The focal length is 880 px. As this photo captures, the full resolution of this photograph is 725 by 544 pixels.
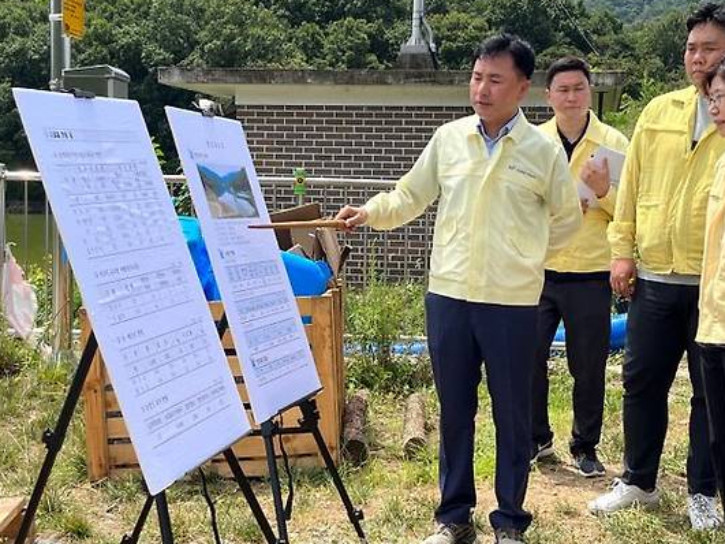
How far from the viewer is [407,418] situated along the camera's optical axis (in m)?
5.10

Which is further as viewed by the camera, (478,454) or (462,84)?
(462,84)

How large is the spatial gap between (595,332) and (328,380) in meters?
1.36

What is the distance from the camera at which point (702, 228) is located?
3.51 metres

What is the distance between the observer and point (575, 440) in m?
4.60

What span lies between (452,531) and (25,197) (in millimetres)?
3989

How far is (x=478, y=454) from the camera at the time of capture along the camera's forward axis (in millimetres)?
4700

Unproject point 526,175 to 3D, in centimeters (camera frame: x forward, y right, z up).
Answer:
(338, 63, 37)

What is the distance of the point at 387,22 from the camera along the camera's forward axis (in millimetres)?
45609

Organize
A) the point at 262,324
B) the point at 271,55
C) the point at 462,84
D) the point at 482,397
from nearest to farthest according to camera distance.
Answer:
the point at 262,324 < the point at 482,397 < the point at 462,84 < the point at 271,55

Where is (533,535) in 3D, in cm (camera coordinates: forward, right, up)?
(370, 71, -110)

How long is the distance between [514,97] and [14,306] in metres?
3.91

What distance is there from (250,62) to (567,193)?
39191 mm

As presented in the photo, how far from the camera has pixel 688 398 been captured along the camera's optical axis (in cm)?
601

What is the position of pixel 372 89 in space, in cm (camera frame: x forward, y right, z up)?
(844, 9, 175)

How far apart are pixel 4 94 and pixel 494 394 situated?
116ft

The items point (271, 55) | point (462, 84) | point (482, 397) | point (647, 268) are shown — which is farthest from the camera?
point (271, 55)

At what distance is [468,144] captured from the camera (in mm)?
3456

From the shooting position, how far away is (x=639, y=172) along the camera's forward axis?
149 inches

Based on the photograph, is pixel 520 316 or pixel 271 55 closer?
pixel 520 316

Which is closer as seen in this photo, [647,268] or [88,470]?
[647,268]

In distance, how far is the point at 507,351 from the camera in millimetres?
3352

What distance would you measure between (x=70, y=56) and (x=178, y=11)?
1632 inches
